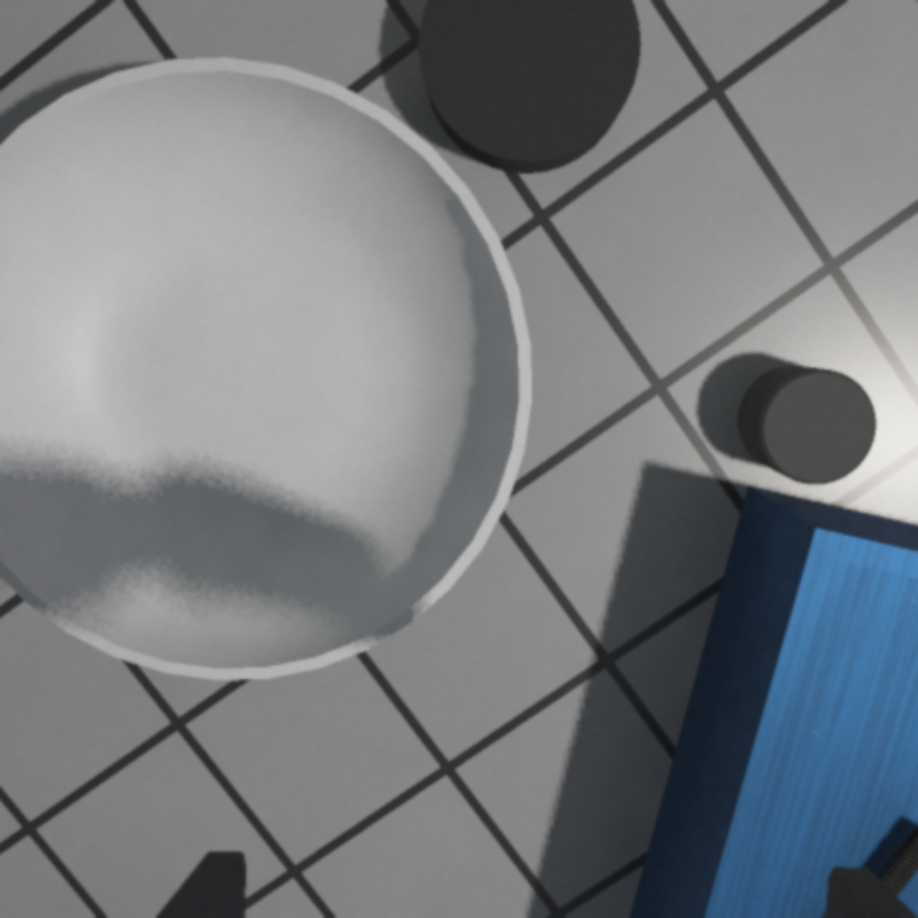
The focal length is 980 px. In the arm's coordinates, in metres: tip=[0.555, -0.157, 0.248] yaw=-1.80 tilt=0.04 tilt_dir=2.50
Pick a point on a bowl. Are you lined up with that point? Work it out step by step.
Bowl: pixel (222, 368)
Spot straight below the gripper: (513, 598)
Gap right in the image ≈ -0.083 m
Gap up in the image ≈ 0.065 m
Image right, in the arm's axes = (cos(yaw), sin(yaw)) = (cos(-1.80), sin(-1.80)) = (-0.227, -0.974)
Image up, in the arm's axes = (-sin(yaw), cos(yaw)) = (0.974, -0.227)
Move = gap right × image right + gap up × image up = -0.083 × (-0.227, -0.974) + 0.065 × (0.974, -0.227) = (0.082, 0.066) m
New position = tip + move = (0.555, -0.157) + (0.082, 0.066) = (0.637, -0.091) m
Length of the move = √(0.082² + 0.066²) = 0.105 m
Lined up (within 0.02 m)? 0.105 ≥ 0.02, so no
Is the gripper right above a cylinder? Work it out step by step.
Cylinder: pixel (808, 423)
Spot straight below the gripper: (513, 598)
Gap right in the image ≈ 0.074 m
Gap up in the image ≈ 0.055 m
Image right, in the arm's axes = (cos(yaw), sin(yaw)) = (cos(-1.80), sin(-1.80)) = (-0.227, -0.974)
Image up, in the arm's axes = (-sin(yaw), cos(yaw)) = (0.974, -0.227)
Move = gap right × image right + gap up × image up = 0.074 × (-0.227, -0.974) + 0.055 × (0.974, -0.227) = (0.037, -0.085) m
New position = tip + move = (0.555, -0.157) + (0.037, -0.085) = (0.592, -0.242) m
Length of the move = √(0.037² + (-0.085)²) = 0.093 m
Lined up (within 0.02 m)? 0.093 ≥ 0.02, so no
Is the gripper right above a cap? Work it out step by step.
Cap: pixel (528, 75)
Spot straight below the gripper: (513, 598)
Gap right in the image ≈ -0.001 m
Gap up in the image ≈ 0.140 m
Image right, in the arm's axes = (cos(yaw), sin(yaw)) = (cos(-1.80), sin(-1.80)) = (-0.227, -0.974)
Image up, in the arm's axes = (-sin(yaw), cos(yaw)) = (0.974, -0.227)
Move = gap right × image right + gap up × image up = -0.001 × (-0.227, -0.974) + 0.140 × (0.974, -0.227) = (0.137, -0.031) m
New position = tip + move = (0.555, -0.157) + (0.137, -0.031) = (0.692, -0.188) m
Length of the move = √(0.137² + (-0.031)²) = 0.140 m
Lined up (within 0.02 m)? 0.140 ≥ 0.02, so no
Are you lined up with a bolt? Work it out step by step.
Bolt: pixel (907, 859)
Spot straight below the gripper: (513, 598)
Gap right in the image ≈ 0.116 m
Gap up in the image ≈ -0.071 m
Image right, in the arm's axes = (cos(yaw), sin(yaw)) = (cos(-1.80), sin(-1.80)) = (-0.227, -0.974)
Image up, in the arm's axes = (-sin(yaw), cos(yaw)) = (0.974, -0.227)
Move = gap right × image right + gap up × image up = 0.116 × (-0.227, -0.974) + (-0.071) × (0.974, -0.227) = (-0.095, -0.097) m
New position = tip + move = (0.555, -0.157) + (-0.095, -0.097) = (0.460, -0.254) m
Length of the move = √((-0.095)² + (-0.097)²) = 0.136 m
Lined up (within 0.02 m)? 0.136 ≥ 0.02, so no
